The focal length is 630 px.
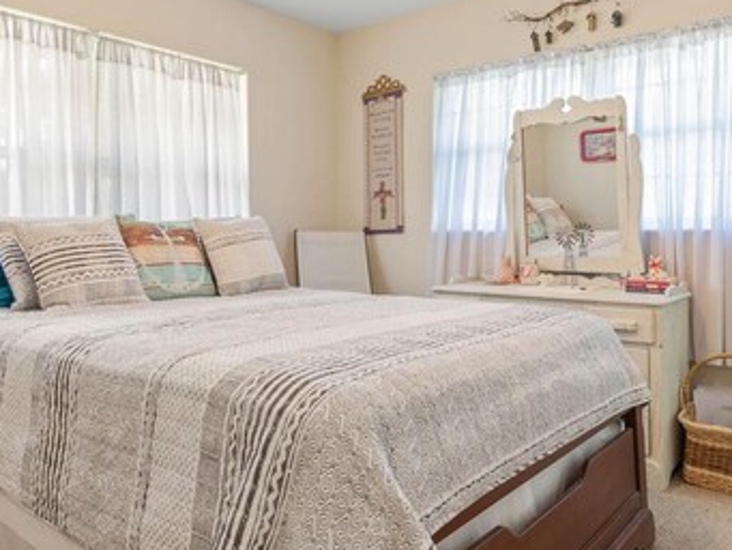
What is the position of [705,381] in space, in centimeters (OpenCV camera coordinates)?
(163, 50, 307)

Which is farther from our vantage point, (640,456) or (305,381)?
(640,456)

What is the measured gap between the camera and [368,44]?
14.1ft

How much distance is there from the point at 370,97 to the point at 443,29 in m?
0.69

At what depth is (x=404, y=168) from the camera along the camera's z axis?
164 inches

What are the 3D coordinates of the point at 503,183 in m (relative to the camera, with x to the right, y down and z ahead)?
(0.81, -0.54, 3.64)

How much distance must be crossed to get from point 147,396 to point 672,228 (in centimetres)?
268

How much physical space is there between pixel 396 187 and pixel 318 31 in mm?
1262

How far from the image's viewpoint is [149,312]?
2.24 metres

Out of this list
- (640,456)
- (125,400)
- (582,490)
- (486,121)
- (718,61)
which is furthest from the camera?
(486,121)

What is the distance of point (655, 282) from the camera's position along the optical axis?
2.97 m

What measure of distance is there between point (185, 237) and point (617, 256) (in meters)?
2.16

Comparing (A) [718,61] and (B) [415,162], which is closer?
(A) [718,61]

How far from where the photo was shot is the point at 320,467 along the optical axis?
3.63 ft

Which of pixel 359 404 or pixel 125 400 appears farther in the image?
pixel 125 400

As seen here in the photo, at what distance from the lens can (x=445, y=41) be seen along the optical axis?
388 centimetres

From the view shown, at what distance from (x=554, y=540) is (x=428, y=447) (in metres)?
0.60

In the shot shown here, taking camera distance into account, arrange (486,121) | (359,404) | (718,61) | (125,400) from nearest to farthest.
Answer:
(359,404)
(125,400)
(718,61)
(486,121)

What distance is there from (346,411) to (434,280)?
2935 millimetres

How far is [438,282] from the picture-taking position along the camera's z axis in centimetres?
399

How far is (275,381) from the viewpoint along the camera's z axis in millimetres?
1257

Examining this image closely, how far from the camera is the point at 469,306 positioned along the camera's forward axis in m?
2.29

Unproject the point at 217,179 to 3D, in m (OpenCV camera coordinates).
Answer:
(-0.88, -0.58, 3.69)
